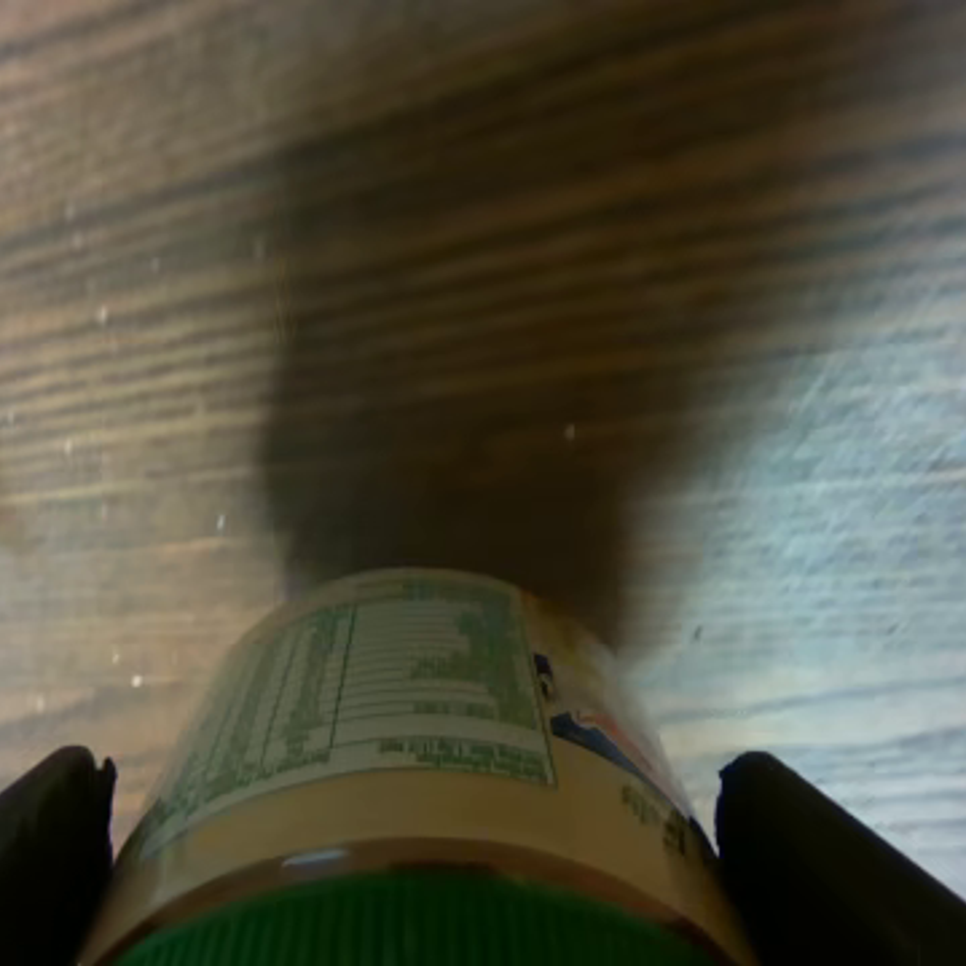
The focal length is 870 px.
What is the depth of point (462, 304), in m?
0.106
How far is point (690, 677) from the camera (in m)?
0.138
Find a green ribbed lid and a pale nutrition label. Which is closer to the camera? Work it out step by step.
Green ribbed lid: pixel (377, 916), depth ≈ 6.3 cm
Pale nutrition label: pixel (387, 682), depth ≈ 8.5 cm
Compare the depths: 6.3 < 8.5
Closer to the camera: green ribbed lid
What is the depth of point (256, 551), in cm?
14.4
